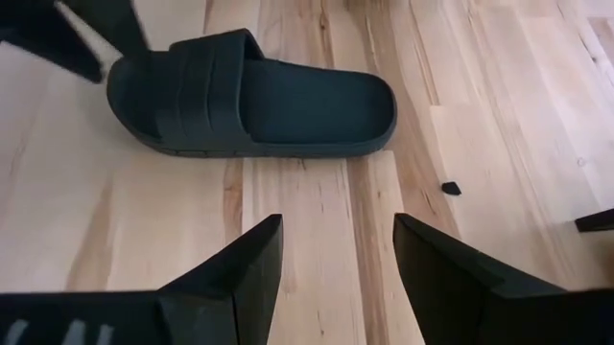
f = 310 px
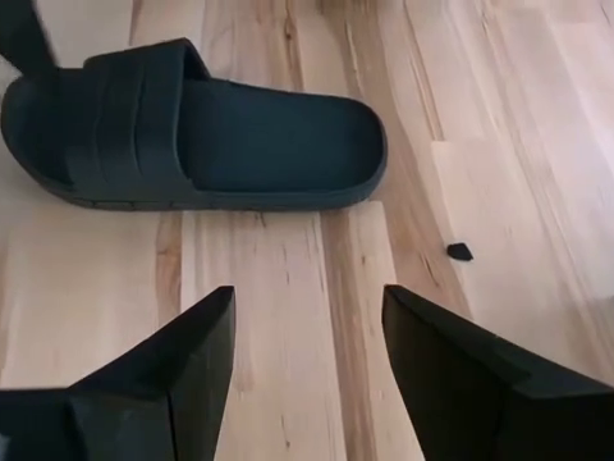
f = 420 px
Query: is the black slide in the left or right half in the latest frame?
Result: left
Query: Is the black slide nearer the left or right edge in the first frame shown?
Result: left
